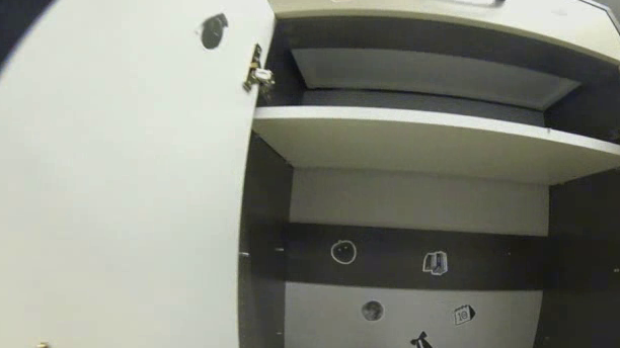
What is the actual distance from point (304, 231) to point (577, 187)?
480mm

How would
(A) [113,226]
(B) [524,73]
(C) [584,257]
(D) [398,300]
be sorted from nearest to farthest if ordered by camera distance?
(A) [113,226] → (C) [584,257] → (B) [524,73] → (D) [398,300]

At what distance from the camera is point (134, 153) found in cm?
16.6

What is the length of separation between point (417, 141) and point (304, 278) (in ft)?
1.07

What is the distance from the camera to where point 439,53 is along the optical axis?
43.0 cm

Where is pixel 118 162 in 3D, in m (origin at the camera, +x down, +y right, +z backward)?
(-0.013, -0.103, -0.153)

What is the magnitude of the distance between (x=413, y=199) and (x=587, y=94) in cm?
37.9

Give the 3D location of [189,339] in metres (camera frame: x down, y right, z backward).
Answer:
(0.136, -0.099, -0.207)

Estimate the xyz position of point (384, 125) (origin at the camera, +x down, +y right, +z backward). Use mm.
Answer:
(-64, 82, -360)

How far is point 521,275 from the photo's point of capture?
46.6cm

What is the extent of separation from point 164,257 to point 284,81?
1.125 feet

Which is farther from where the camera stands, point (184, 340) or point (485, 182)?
point (485, 182)

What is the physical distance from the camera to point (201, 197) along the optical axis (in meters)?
0.24

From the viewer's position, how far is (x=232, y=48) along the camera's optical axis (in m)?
0.28

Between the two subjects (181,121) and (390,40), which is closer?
(181,121)

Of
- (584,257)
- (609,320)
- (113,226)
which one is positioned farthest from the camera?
(584,257)

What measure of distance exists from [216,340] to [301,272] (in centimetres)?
30.2

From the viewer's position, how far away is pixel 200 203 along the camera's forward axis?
0.24m

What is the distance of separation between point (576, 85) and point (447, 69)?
23.2cm

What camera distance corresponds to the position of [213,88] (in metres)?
0.25

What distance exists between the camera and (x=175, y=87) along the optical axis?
0.20 metres

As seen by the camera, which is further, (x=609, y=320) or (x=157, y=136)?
(x=609, y=320)

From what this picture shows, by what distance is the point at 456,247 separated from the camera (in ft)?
1.65
